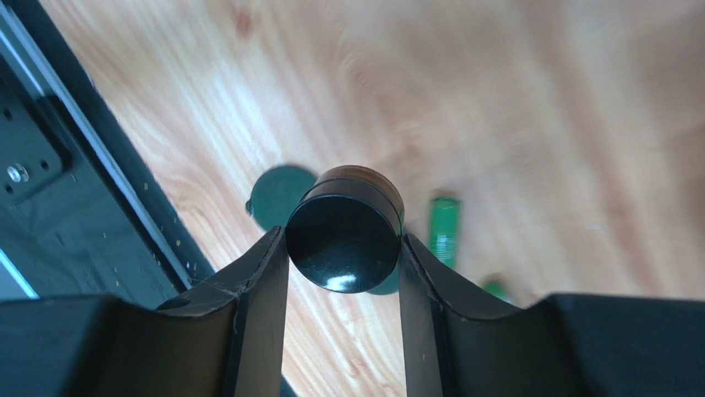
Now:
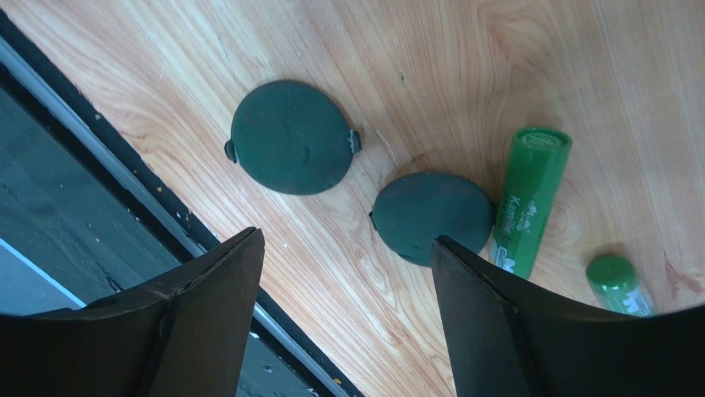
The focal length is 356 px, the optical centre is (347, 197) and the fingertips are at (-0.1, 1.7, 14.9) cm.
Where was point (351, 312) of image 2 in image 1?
[320, 345]
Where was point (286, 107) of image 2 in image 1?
[288, 181]
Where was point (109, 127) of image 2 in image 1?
[160, 192]
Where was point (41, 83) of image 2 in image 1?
[111, 162]
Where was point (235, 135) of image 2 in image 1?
[253, 197]
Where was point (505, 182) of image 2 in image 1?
[430, 230]
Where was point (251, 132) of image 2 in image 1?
[264, 196]
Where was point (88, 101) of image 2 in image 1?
[151, 173]
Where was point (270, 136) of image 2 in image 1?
[276, 197]
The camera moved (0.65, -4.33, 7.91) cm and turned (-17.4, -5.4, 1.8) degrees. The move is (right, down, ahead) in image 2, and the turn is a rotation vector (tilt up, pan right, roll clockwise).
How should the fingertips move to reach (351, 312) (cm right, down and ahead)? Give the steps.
In image 1: (320, 345)
Lens distortion: small
Without the rotation = (320, 345) rotated by (17.4, 5.4, -1.8) degrees = (357, 229)
Parallax in y = 229 - 312 = -83 px
Pixels from centre = 229 - 197 = 32 px
Depth = (focal length * move down - pixels from centre * move ahead) / parallax = (356 * (-4.33) - 32 * 7.91) / (-83) = (-1541.48 - 253.12) / (-83) = -1794.6 / (-83) = 21.6 cm
Right of the camera = (x - centre x) * depth / focal length = (351 - 347) * 21.6 / 356 = 0.2 cm
Down from the camera = (y - centre y) * depth / focal length = (312 - 197) * 21.6 / 356 = 7.0 cm
From the fingertips = (right, down, depth) - fingertips = (0.2, 7.0, 21.6) - (-0.1, 1.7, 14.9) = (0.3, 5.3, 6.7) cm
Between the fingers? no
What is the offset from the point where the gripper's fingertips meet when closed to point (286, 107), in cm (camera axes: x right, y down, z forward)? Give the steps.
In image 1: (288, 181)
Lens distortion: small
Without the rotation = (288, 181) rotated by (17.4, 5.4, -1.8) degrees = (317, 70)
Parallax in y = 70 - 107 = -37 px
Pixels from centre = 70 - 197 = -127 px
Depth = (focal length * move down - pixels from centre * move ahead) / parallax = (356 * (-4.33) - (-127) * 7.91) / (-37) = (-1541.48 - (-1004.57)) / (-37) = -536.91 / (-37) = 14.5 cm
Right of the camera = (x - centre x) * depth / focal length = (286 - 347) * 14.5 / 356 = -2.5 cm
Down from the camera = (y - centre y) * depth / focal length = (107 - 197) * 14.5 / 356 = -3.7 cm
From the fingertips = (right, down, depth) - fingertips = (-2.5, -3.7, 14.5) - (-0.1, 1.7, 14.9) = (-2.4, -5.4, -0.4) cm
Between the fingers? no
